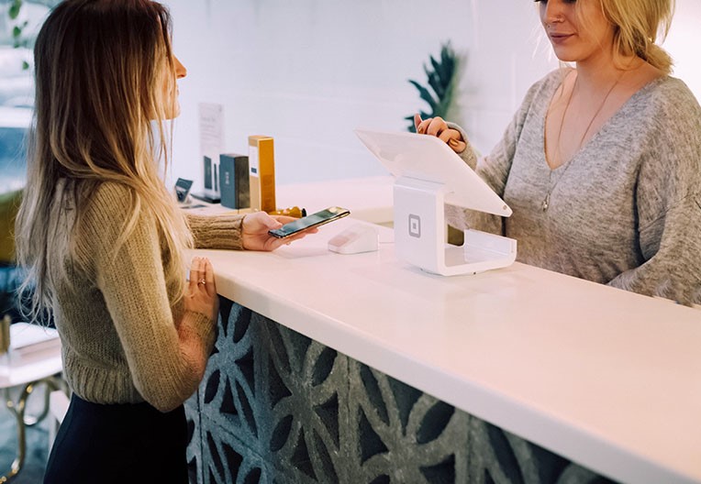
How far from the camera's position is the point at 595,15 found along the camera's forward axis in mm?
1882

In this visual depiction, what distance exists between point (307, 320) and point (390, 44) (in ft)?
10.6

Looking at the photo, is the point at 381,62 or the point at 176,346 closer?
the point at 176,346

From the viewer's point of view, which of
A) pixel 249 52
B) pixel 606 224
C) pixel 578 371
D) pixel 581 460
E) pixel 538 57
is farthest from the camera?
pixel 249 52

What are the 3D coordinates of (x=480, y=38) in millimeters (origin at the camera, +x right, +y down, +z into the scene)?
(616, -968, 3861)

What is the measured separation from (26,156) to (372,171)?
3213 millimetres

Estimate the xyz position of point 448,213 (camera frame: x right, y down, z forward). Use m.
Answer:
(0.27, -0.08, 2.24)

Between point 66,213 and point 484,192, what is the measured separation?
0.78 m

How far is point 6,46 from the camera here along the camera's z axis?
4.70 m

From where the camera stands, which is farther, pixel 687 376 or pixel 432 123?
pixel 432 123

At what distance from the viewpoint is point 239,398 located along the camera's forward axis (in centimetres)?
186

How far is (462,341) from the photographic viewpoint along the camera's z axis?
1.27 m

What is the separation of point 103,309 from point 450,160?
2.30 ft

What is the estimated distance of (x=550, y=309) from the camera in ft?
4.76

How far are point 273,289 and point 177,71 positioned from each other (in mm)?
483

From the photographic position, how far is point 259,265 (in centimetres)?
181

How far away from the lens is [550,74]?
2230 millimetres

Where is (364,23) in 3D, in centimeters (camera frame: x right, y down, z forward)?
(8, -123, 459)

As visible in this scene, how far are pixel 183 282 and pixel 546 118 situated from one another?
3.56 feet

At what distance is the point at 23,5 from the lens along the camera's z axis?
473 cm

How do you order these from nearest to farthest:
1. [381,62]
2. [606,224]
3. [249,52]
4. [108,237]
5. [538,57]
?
[108,237] < [606,224] < [538,57] < [381,62] < [249,52]

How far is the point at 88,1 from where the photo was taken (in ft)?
4.73
